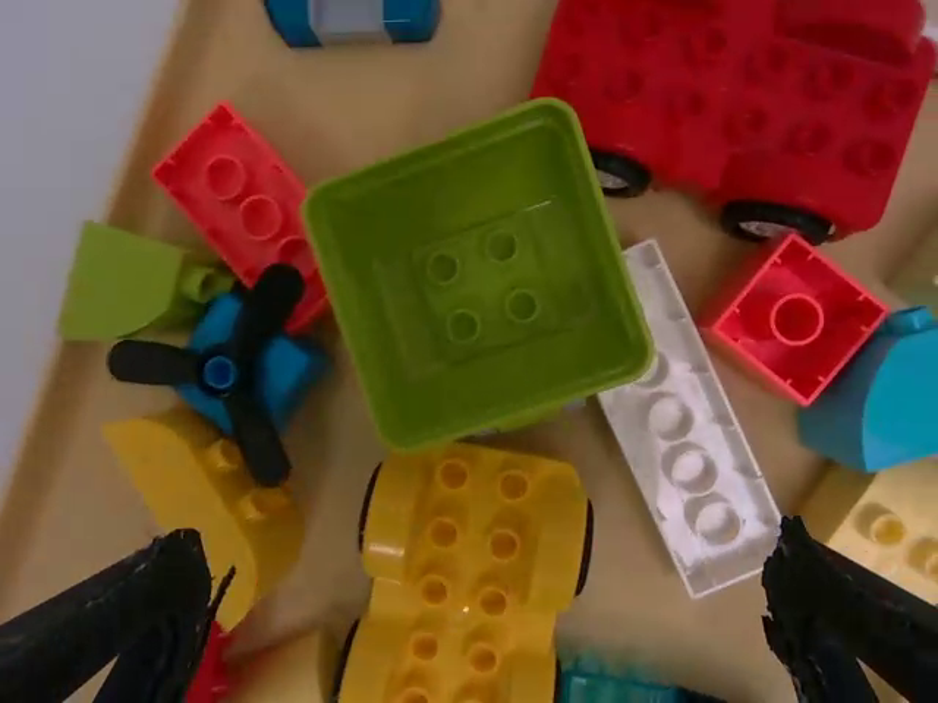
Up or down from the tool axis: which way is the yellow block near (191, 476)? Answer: down
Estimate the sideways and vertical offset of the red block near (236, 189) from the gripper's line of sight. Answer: left 7.3 centimetres and up 4.3 centimetres
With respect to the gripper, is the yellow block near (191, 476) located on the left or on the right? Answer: left
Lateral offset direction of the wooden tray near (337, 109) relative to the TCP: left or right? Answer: left
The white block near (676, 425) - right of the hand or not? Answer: yes
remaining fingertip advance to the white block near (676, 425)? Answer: about 6.3 centimetres
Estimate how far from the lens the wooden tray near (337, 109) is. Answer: about 17.7 centimetres
